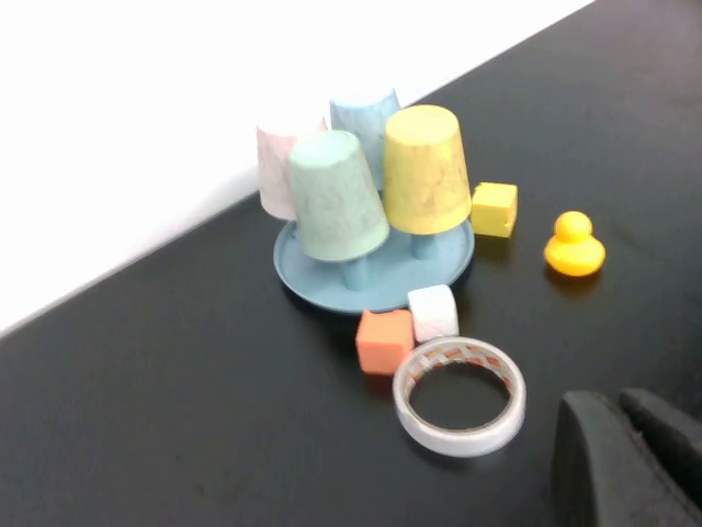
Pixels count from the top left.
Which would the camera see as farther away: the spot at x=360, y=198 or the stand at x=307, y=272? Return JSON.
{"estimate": "stand at x=307, y=272"}
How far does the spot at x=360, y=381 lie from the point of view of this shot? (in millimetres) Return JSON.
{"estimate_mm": 523}
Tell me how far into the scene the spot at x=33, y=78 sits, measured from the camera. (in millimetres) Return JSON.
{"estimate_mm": 557}
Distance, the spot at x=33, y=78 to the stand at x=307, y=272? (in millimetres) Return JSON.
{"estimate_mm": 283}
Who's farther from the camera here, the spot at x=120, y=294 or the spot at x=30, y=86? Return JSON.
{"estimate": "spot at x=120, y=294"}
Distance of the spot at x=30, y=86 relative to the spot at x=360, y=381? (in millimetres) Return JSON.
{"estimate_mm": 365}
